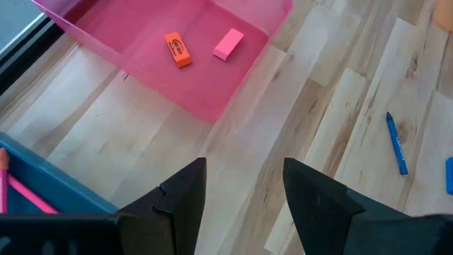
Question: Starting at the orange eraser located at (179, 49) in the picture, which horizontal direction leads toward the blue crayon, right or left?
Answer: Right

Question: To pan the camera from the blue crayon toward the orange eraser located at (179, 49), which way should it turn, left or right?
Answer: Left

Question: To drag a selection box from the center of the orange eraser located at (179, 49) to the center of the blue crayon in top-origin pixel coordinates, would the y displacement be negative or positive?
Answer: Positive

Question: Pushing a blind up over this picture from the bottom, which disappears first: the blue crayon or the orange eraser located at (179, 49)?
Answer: The blue crayon

